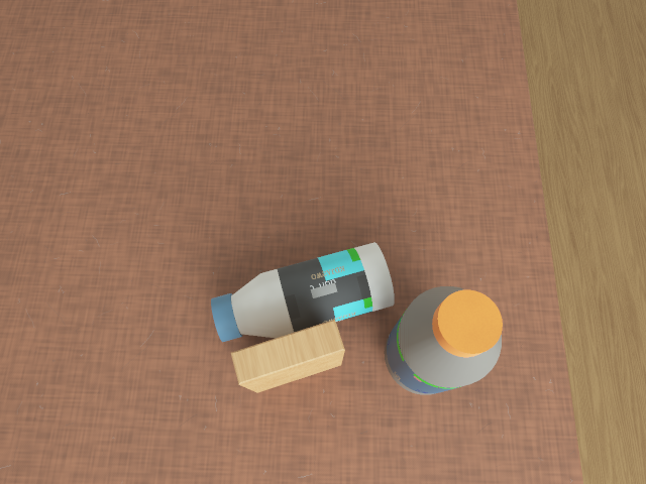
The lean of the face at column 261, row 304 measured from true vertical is 67°.
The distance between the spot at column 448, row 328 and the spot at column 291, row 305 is 115 millimeters.
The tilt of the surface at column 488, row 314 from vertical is 90°.
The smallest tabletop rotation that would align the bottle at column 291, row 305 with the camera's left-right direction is 16°.
